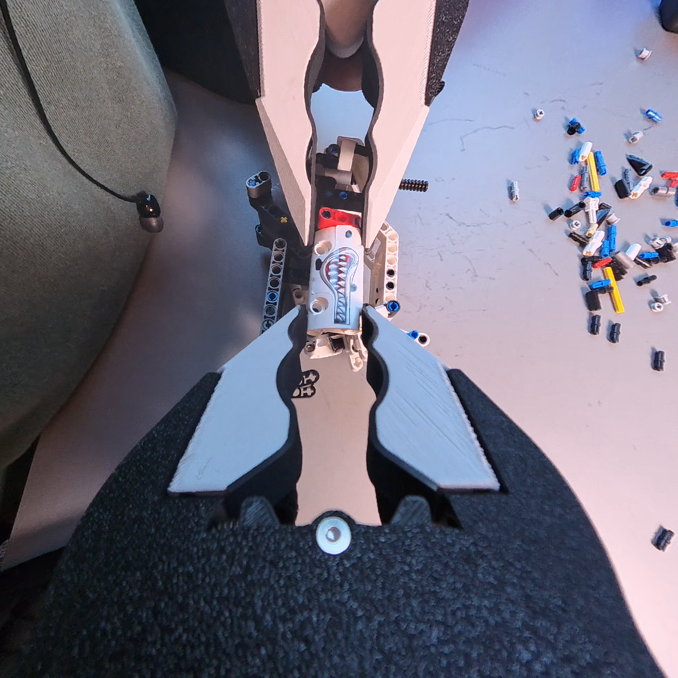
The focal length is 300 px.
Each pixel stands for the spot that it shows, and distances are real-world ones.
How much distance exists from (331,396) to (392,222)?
0.148m

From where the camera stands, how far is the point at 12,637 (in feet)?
0.498

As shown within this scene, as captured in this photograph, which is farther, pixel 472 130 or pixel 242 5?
pixel 472 130

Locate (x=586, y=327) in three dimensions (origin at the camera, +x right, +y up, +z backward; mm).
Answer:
(200, 9, -248)

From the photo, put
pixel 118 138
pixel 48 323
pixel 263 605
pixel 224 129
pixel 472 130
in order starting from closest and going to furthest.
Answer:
1. pixel 263 605
2. pixel 48 323
3. pixel 118 138
4. pixel 224 129
5. pixel 472 130

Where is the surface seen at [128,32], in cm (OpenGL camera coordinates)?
(-12.4, 18.0, -17.8)

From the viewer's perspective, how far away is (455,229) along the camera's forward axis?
25.4 centimetres

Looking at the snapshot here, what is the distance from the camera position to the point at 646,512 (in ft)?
0.729

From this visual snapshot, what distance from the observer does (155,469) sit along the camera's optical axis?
0.065m

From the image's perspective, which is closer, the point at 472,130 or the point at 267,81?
the point at 267,81

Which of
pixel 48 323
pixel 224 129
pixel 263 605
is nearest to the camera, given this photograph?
pixel 263 605

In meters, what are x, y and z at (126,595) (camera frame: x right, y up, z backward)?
(-0.031, -0.038, -0.044)

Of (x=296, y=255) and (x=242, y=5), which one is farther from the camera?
(x=296, y=255)

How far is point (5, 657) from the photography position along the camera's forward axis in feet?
0.491

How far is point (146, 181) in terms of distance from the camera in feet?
0.661

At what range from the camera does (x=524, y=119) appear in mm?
285

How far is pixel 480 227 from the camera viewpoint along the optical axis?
0.842 ft

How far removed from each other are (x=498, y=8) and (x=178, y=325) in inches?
17.12

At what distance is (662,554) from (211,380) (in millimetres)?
328

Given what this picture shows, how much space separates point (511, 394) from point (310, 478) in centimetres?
16.0

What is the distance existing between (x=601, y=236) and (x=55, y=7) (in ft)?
1.220

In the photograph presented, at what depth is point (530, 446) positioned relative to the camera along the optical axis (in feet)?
0.236

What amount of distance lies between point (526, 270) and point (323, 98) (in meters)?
0.229
